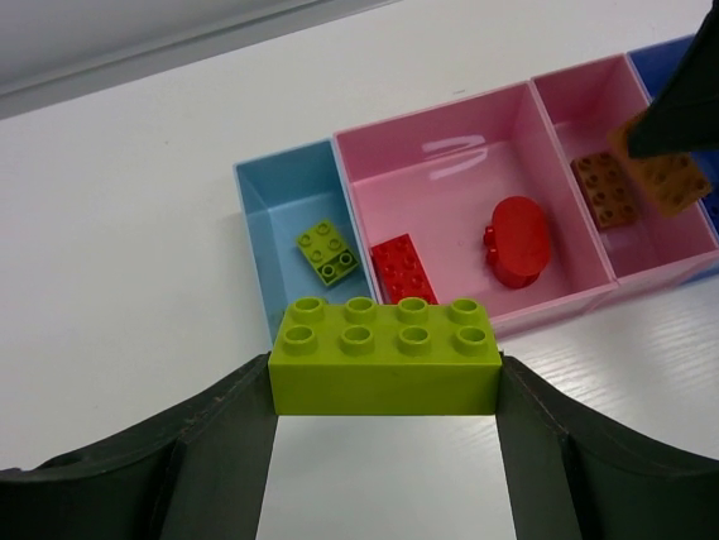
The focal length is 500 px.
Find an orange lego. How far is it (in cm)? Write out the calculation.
Location: (599, 176)
Edges: (590, 154), (620, 224)
Apparent size = √((620 − 590)² + (224 − 154)²) = 76 px
True size ≈ 6.4 cm
Depth = focal length × true size / apparent size = 500 × 6.4 / 76 = 42.1 cm
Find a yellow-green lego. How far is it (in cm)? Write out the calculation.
Location: (360, 357)
Edges: (271, 355), (499, 357)
Apparent size = √((499 − 271)² + (357 − 355)²) = 228 px
True size ≈ 6.3 cm
Depth = focal length × true size / apparent size = 500 × 6.3 / 228 = 13.8 cm
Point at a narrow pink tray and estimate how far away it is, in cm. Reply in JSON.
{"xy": [427, 173], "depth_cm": 41.7}
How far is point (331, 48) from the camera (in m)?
0.462
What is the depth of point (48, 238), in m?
0.422
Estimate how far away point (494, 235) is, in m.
0.366
